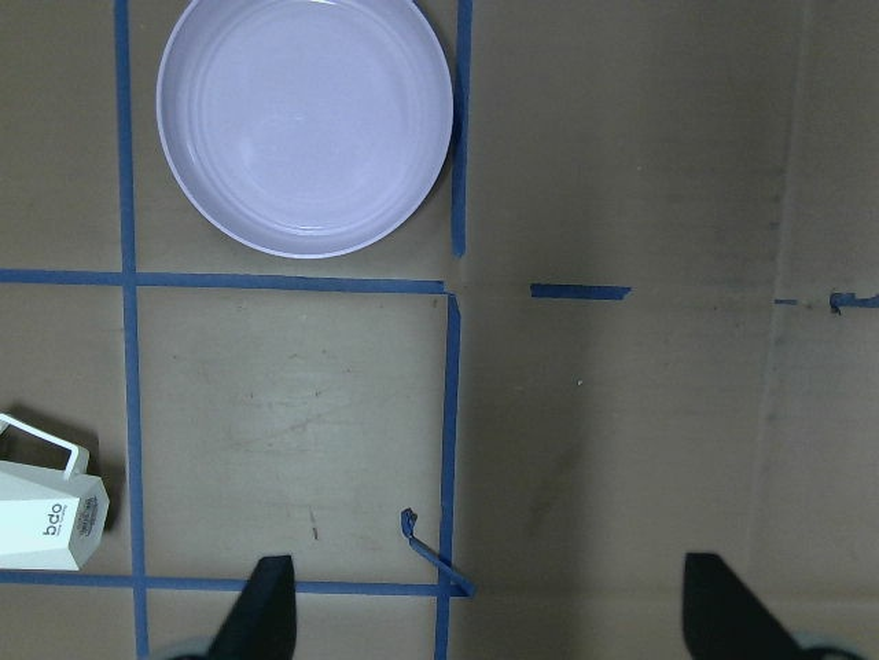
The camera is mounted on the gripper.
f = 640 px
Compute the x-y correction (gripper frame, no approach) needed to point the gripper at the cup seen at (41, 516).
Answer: Left 285 millimeters; down 95 millimeters.
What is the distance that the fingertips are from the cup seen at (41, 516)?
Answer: Approximately 399 millimeters.
